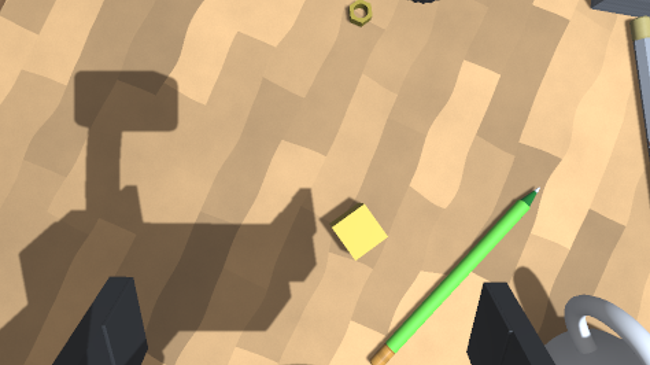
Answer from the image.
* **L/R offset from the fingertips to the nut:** right: 30 mm
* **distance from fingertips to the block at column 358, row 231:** 123 mm
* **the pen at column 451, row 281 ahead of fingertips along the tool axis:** 109 mm
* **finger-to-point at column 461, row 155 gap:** 177 mm
